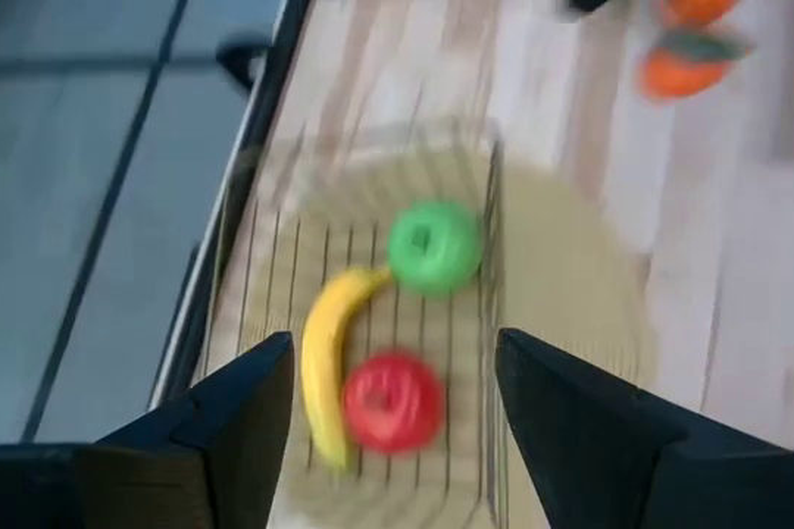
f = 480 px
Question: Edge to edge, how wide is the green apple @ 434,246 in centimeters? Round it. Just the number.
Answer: 8

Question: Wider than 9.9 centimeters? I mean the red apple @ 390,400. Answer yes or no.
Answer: No.

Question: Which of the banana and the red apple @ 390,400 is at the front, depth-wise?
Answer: red apple

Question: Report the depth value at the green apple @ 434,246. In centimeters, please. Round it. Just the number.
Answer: 37

